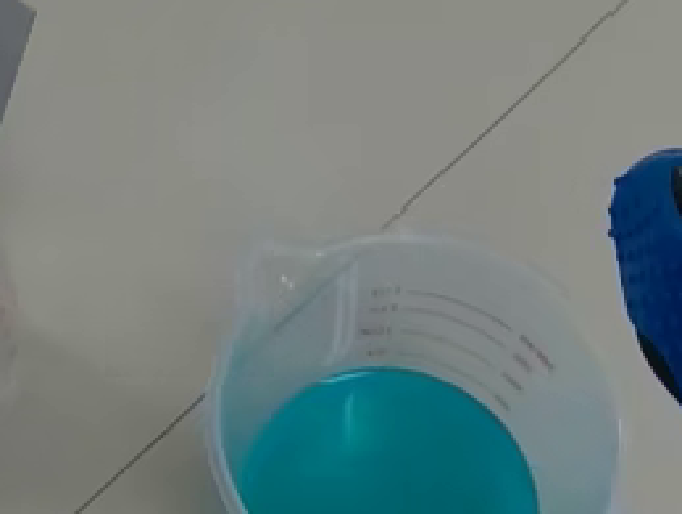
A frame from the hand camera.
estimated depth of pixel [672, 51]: 41.6 centimetres
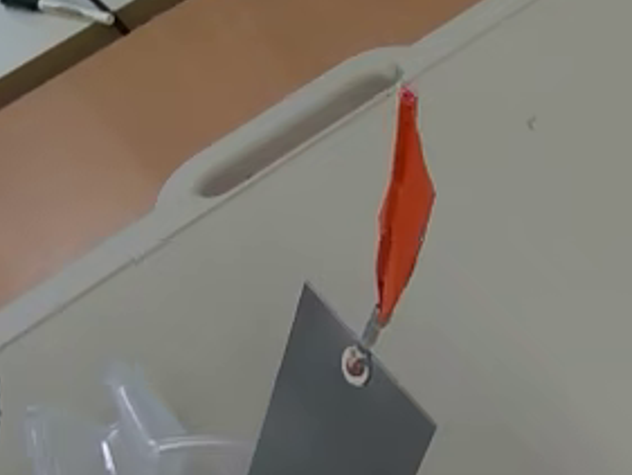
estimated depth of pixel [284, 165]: 37.6 centimetres
